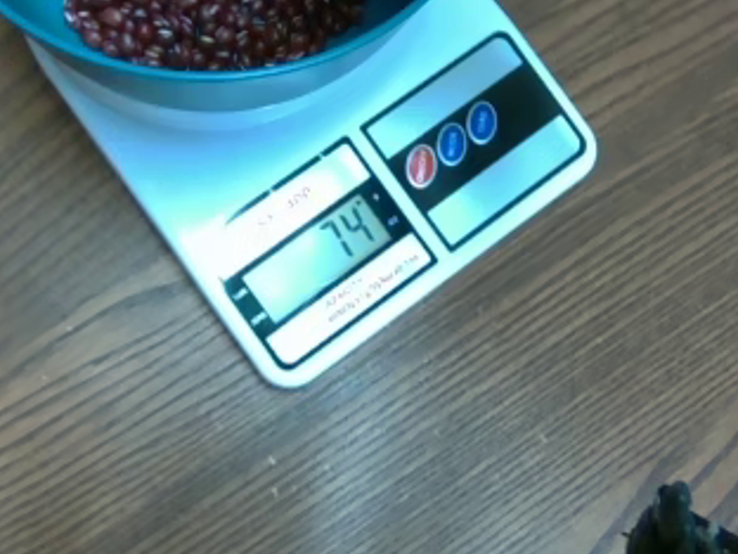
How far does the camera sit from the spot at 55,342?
26.8 cm.

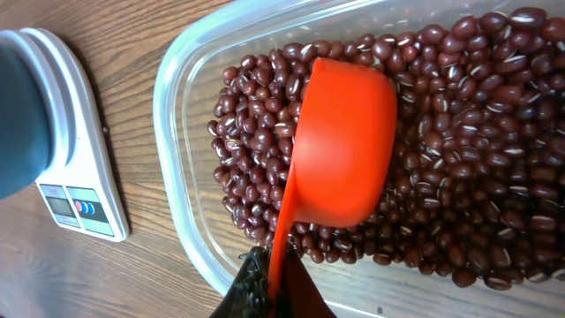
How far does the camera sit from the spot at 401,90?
11.2 cm.

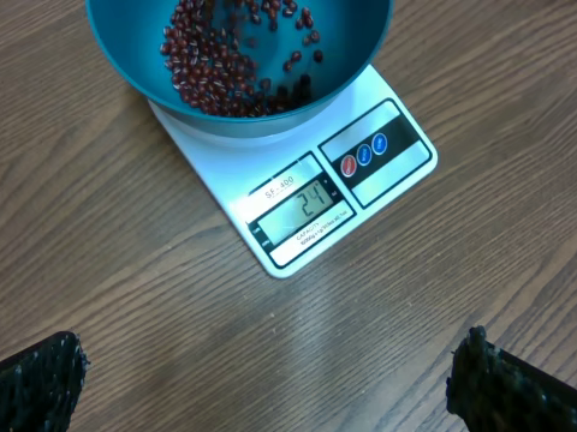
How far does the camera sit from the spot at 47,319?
26.3 cm.

